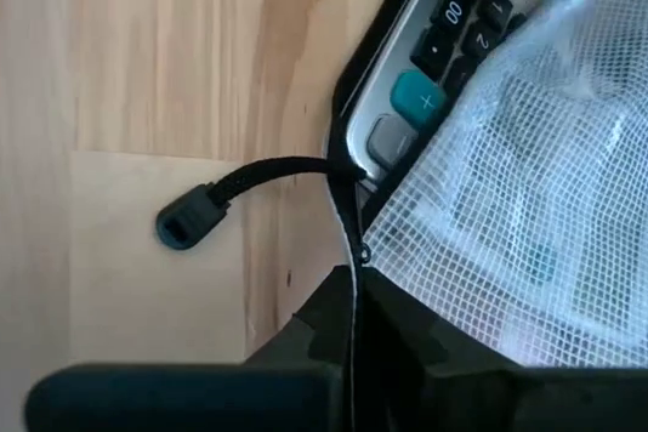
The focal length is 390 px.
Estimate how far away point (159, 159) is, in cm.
10.0
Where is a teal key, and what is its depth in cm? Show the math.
Position in the image: (416, 95)
Edge pixels: (397, 82), (434, 114)
Span in the image = sqrt((434 - 397)^2 + (114 - 82)^2) = 49 px
Actual span ≈ 1.7 cm
Depth = focal length * actual span / span in the image = 390 * 1.7 / 49 = 13.5 cm
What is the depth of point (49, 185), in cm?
8.5
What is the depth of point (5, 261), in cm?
7.7
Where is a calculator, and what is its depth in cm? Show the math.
Position in the image: (431, 40)
Edge pixels: (368, 31), (454, 99)
Span in the image = sqrt((454 - 368)^2 + (99 - 31)^2) = 110 px
Actual span ≈ 3.8 cm
Depth = focal length * actual span / span in the image = 390 * 3.8 / 110 = 13.5 cm
